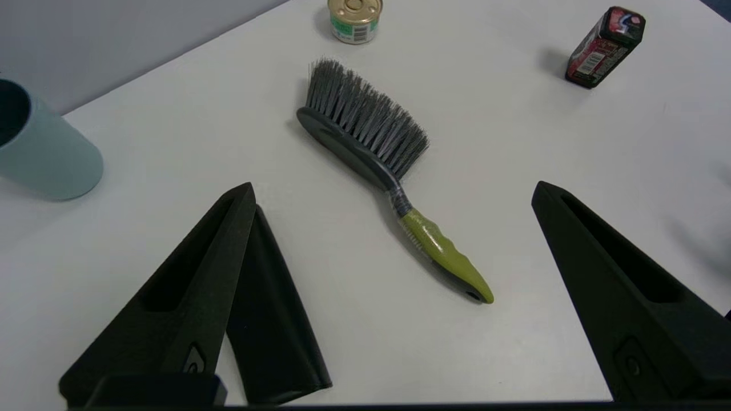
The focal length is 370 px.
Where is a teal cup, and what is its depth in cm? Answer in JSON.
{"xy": [45, 154], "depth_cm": 31.5}
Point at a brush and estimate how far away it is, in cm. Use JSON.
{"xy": [370, 142], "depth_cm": 37.6}
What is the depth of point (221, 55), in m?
0.450
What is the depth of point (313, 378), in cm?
29.5
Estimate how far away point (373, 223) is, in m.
0.383
